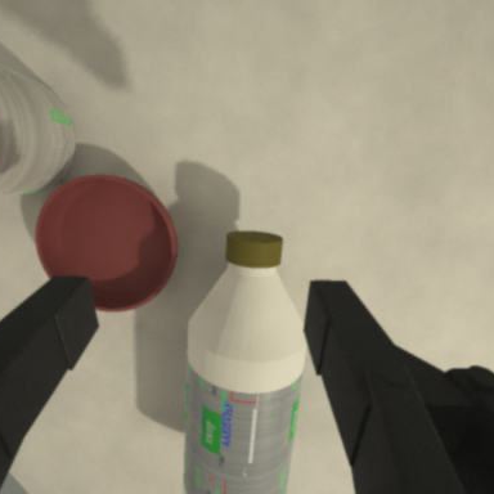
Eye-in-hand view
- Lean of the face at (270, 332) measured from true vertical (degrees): 53
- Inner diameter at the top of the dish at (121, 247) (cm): 7.8
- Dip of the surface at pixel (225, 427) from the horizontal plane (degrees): 16
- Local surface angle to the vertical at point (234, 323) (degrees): 54
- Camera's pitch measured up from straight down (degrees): 14
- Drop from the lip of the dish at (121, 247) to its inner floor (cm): 1.7
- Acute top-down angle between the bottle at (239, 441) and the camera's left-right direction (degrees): 86
